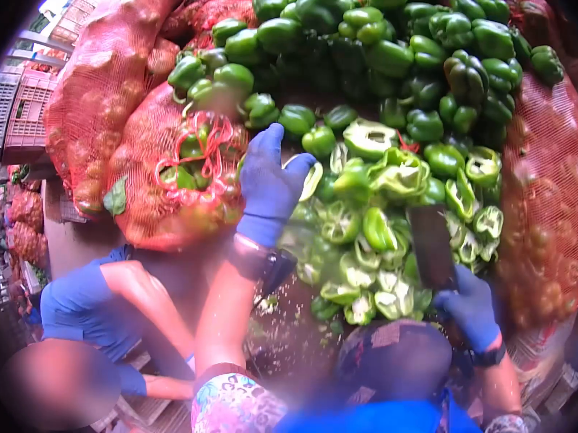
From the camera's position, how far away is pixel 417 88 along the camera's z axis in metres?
0.315

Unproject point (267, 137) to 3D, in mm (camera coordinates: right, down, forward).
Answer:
(-31, -113, 304)

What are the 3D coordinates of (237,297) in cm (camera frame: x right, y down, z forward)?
(-6.9, 10.6, 27.7)

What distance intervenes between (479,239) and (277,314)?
546 millimetres

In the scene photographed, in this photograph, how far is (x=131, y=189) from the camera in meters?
0.397

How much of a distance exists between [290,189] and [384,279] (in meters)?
0.313

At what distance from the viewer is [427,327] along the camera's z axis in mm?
228

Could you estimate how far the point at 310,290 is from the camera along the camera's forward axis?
0.532m

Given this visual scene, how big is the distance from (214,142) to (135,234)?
0.892 ft

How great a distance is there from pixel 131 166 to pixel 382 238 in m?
0.549

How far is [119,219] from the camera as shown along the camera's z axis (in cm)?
40.6

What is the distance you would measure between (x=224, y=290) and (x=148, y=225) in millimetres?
258

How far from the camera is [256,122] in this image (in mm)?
429

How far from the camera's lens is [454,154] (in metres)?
0.330

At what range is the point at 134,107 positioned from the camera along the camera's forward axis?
0.397m

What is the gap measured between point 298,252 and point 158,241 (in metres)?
0.314

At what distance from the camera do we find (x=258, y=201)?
29.1cm

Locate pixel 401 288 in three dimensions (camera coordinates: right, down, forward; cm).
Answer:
(23.3, 14.9, 40.4)
